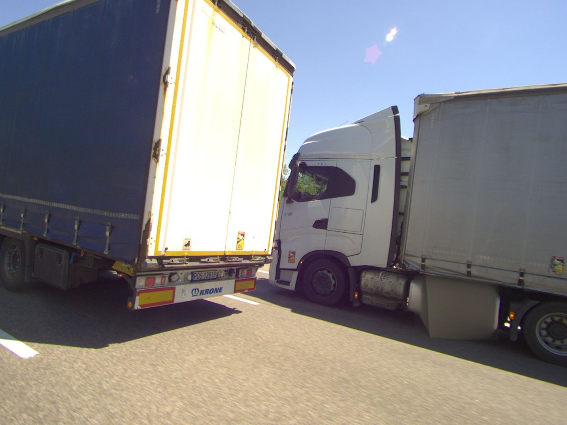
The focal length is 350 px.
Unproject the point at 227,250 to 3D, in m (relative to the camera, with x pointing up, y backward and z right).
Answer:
(-0.34, -3.19, -0.51)

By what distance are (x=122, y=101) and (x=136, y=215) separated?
129 cm

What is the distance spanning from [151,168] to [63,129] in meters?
1.83

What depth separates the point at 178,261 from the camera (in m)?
3.30

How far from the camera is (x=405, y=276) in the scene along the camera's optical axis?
21.7 feet

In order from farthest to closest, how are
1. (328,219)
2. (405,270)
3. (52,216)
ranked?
(328,219) > (405,270) > (52,216)

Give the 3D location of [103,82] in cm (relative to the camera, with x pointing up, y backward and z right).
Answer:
(148, -412, -213)

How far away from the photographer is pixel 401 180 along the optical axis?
657 centimetres

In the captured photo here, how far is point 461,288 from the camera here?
6.07m

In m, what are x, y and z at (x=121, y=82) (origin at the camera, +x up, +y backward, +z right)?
(1.43, -3.98, -1.86)

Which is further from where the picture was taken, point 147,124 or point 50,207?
point 50,207

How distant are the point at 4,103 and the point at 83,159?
2.57 m

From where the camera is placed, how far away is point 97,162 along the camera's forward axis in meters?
4.07

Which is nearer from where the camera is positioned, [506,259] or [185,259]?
[185,259]

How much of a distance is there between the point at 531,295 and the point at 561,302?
0.39 m

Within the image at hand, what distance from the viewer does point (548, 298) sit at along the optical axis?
232 inches

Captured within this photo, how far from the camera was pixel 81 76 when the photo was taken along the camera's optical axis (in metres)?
4.41

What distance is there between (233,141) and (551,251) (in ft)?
16.7

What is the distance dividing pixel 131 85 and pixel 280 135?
175 centimetres

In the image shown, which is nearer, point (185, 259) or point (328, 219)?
point (185, 259)

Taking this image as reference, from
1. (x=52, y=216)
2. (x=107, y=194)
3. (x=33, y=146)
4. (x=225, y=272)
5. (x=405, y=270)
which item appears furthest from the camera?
(x=405, y=270)

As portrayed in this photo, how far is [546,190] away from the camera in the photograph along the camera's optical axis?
17.8 feet

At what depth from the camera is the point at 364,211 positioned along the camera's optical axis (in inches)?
269
